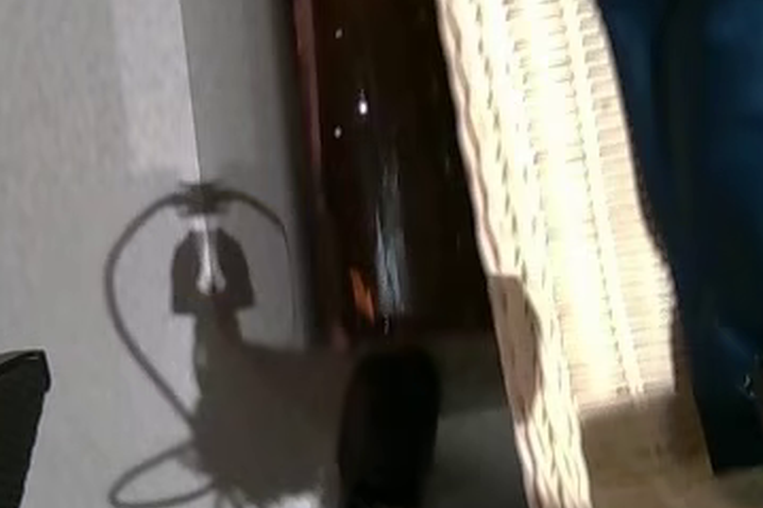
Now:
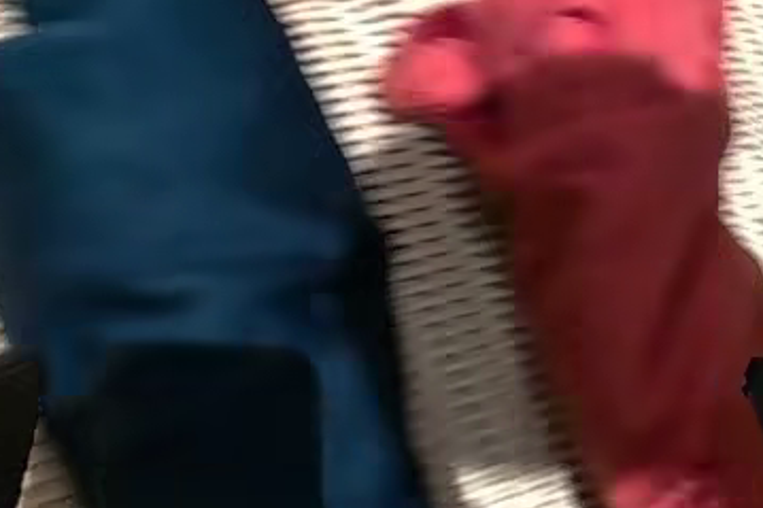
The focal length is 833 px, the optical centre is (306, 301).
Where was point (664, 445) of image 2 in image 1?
out of view
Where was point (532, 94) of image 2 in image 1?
out of view
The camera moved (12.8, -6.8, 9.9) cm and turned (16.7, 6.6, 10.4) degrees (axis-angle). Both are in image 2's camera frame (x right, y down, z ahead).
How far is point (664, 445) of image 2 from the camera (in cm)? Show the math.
In image 1: out of view, so can't triangulate
Depth by eye ~ 20.8 cm
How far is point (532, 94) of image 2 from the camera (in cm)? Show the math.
In image 1: out of view, so can't triangulate
Depth by eye ~ 23.3 cm
